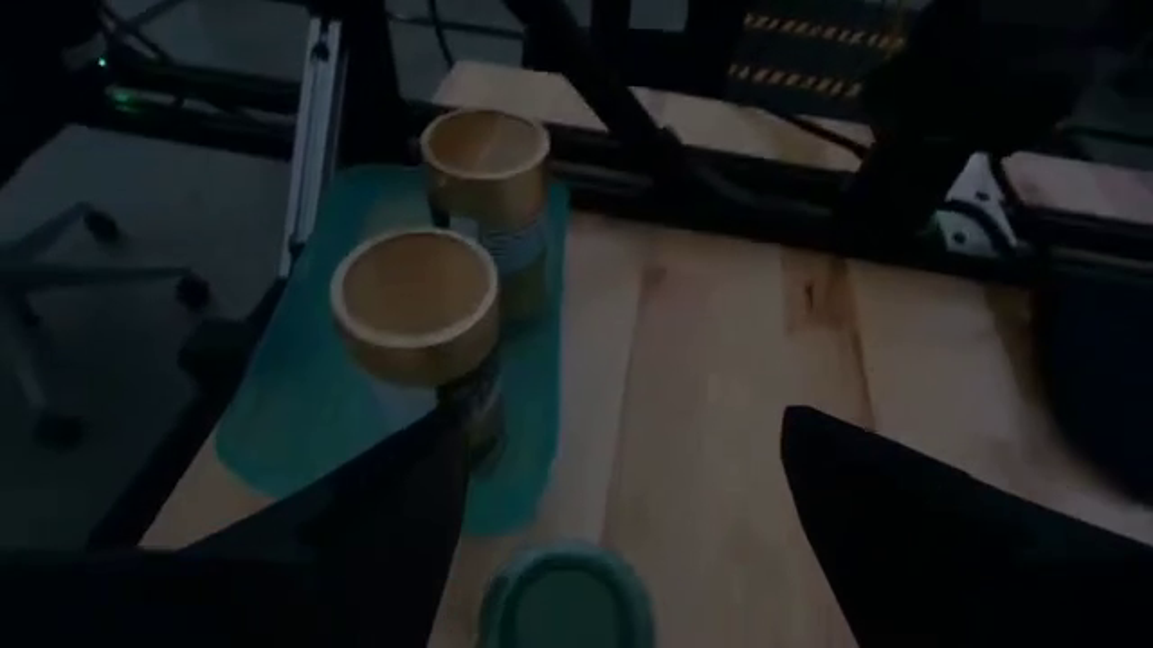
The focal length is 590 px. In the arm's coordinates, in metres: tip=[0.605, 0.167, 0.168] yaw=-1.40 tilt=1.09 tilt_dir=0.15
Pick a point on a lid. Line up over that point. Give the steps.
Lid: at (566, 600)
Going straight down, the gripper lands at: (611, 556)
Error right in the image ≈ -0.011 m
Error up in the image ≈ -0.011 m
Image right, in the arm's axes = (cos(yaw), sin(yaw)) = (cos(-1.40), sin(-1.40)) = (0.170, -0.985)
Image up, in the arm's axes = (-sin(yaw), cos(yaw)) = (0.985, 0.170)
Move = error right * image right + error up * image up = -0.011 * (0.170, -0.985) + (-0.011) * (0.985, 0.170) = (-0.013, 0.009) m
Goal = tip + move = (0.605, 0.167) + (-0.013, 0.009) = (0.592, 0.176) m
Distance to move = sqrt((-0.013)^2 + 0.009^2) = 0.016 m
Lined up before the move (within 0.02 m)? 0.016 < 0.02, so yes
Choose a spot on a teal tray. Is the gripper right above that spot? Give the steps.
Teal tray: at (310, 414)
Going straight down, the gripper lands at: (611, 556)
Error right in the image ≈ -0.115 m
Error up in the image ≈ 0.072 m
Image right, in the arm's axes = (cos(yaw), sin(yaw)) = (cos(-1.40), sin(-1.40)) = (0.170, -0.985)
Image up, in the arm's axes = (-sin(yaw), cos(yaw)) = (0.985, 0.170)
Move = error right * image right + error up * image up = -0.115 * (0.170, -0.985) + 0.072 * (0.985, 0.170) = (0.051, 0.126) m
Goal = tip + move = (0.605, 0.167) + (0.051, 0.126) = (0.656, 0.293) m
Distance to move = sqrt(0.051^2 + 0.126^2) = 0.136 m
Lined up (within 0.02 m)? 0.136 >= 0.02, so no
